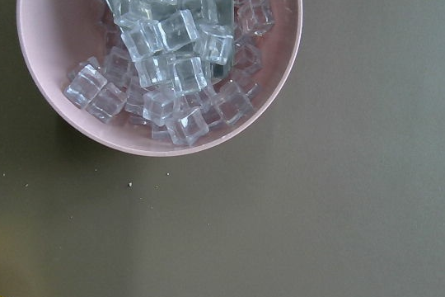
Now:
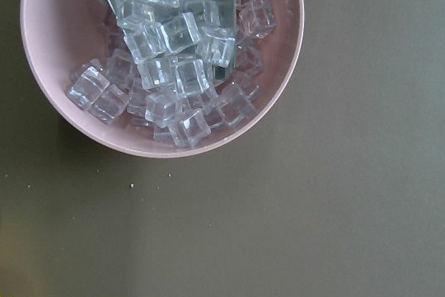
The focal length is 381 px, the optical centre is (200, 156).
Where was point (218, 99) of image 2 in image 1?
[217, 97]
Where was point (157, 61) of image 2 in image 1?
[155, 59]
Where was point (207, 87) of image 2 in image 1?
[205, 85]
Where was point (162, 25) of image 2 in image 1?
[160, 23]
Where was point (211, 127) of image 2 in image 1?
[209, 125]
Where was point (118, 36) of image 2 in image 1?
[115, 34]
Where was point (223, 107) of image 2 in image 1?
[221, 105]
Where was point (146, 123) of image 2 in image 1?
[144, 121]
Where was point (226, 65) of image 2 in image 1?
[224, 63]
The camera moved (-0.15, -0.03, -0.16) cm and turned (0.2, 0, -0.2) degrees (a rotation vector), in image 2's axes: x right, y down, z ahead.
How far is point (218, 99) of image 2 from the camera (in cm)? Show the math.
Match in image 1: (217, 97)
Lens distortion: small
Without the rotation = (217, 97) rotated by (-0.2, 0, 0.2) degrees = (217, 98)
Disparity in x = 217 - 218 = -1 px, too small to triangulate
Depth by eye: about 29.6 cm
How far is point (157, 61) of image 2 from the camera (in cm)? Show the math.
Match in image 1: (155, 59)
Lens distortion: small
Without the rotation = (155, 59) rotated by (-0.2, 0, 0.2) degrees = (155, 60)
Disparity in x = 155 - 157 = -2 px, too small to triangulate
Depth by eye: about 27.9 cm
